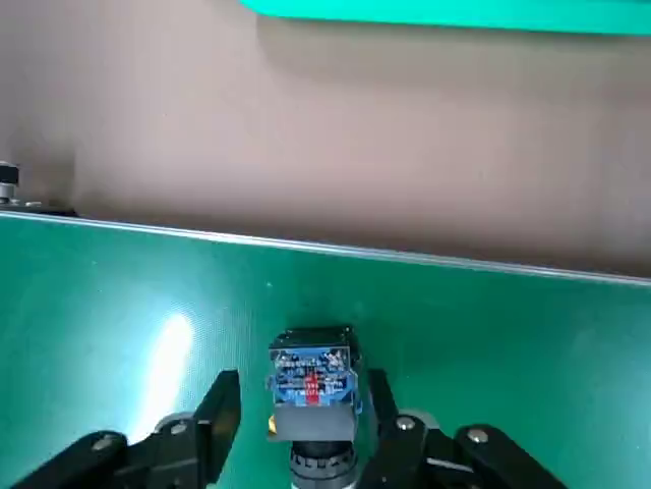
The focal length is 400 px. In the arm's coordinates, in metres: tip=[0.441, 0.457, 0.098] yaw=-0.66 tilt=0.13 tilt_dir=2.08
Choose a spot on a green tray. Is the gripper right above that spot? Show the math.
Green tray: at (627, 15)
Going straight down, the gripper lands at: (305, 383)
Gap right in the picture ~ 0.146 m
Gap up in the picture ~ 0.160 m
Picture right, in the arm's axes = (cos(yaw), sin(yaw)) = (cos(-0.66), sin(-0.66)) = (0.790, -0.613)
Picture up, in the arm's axes = (-sin(yaw), cos(yaw)) = (0.613, 0.790)
Move = gap right * picture right + gap up * picture up = 0.146 * (0.790, -0.613) + 0.160 * (0.613, 0.790) = (0.213, 0.037) m
Target = tip + move = (0.441, 0.457) + (0.213, 0.037) = (0.654, 0.494) m
Distance to move = sqrt(0.213**2 + 0.037**2) = 0.216 m
Lined up (within 0.02 m)? 0.216 >= 0.02, so no
